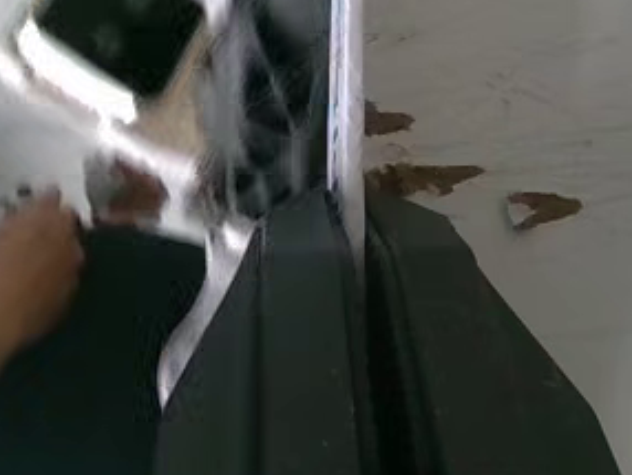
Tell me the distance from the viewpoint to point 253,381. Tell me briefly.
Maybe 0.07 meters.

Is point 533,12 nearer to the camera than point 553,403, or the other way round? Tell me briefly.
Point 553,403 is closer to the camera.

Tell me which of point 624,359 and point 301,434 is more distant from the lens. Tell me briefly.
Point 624,359 is the farther one.

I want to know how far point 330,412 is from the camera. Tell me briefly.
0.07 meters from the camera.

